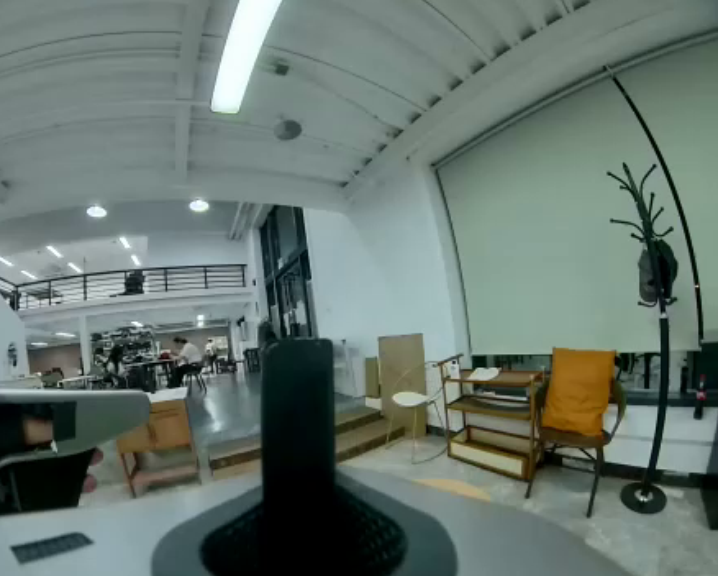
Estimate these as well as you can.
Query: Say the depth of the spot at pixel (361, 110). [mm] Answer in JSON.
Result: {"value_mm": 2076}
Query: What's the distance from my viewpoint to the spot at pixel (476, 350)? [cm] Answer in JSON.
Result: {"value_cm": 213.4}
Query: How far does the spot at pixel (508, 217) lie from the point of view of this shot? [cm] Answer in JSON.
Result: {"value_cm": 195.9}
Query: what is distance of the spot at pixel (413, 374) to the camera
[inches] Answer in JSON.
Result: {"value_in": 93.6}
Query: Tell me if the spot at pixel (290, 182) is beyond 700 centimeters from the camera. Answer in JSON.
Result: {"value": false}
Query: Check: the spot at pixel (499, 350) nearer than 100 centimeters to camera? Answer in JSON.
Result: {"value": false}
